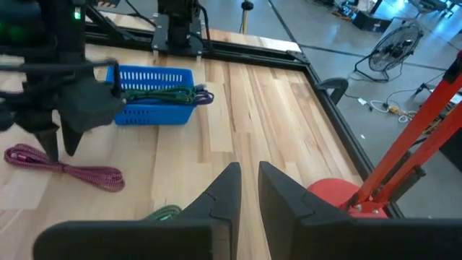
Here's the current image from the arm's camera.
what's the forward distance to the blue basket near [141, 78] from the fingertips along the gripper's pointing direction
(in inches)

The blue basket near [141, 78] is 14.5 in ahead.

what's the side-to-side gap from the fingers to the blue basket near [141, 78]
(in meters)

Maybe 0.183 m to the left.

